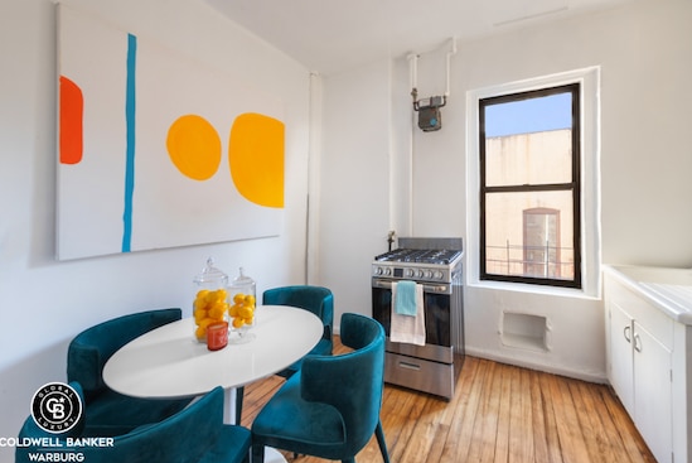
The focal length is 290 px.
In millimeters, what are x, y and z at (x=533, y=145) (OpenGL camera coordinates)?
(1730, 791, -2483)

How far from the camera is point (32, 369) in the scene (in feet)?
4.77

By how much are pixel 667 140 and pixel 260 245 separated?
3258 mm

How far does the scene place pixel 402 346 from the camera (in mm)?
2199

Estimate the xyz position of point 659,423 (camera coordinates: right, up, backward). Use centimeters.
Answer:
(156, -95, -137)

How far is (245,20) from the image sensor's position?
2.30m

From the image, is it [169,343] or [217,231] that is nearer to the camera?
[169,343]

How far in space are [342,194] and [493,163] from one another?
1577 mm

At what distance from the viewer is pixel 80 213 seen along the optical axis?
1521 mm

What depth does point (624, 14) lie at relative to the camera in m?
1.98

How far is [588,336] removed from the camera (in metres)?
2.19

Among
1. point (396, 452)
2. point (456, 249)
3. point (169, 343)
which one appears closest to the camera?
point (169, 343)

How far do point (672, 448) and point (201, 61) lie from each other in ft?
11.4

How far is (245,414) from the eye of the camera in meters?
2.01

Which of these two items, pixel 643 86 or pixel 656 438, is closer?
pixel 656 438

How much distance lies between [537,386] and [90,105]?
340 centimetres

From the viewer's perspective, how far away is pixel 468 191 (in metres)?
2.69

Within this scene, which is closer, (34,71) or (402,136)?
(34,71)

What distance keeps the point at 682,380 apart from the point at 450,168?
6.63 feet

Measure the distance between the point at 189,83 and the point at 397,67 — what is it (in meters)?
1.99

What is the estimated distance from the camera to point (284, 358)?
1.21m

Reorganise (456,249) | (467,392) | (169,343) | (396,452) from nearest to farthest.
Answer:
1. (169,343)
2. (396,452)
3. (467,392)
4. (456,249)

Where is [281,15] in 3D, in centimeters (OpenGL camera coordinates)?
(-50, 173, -224)
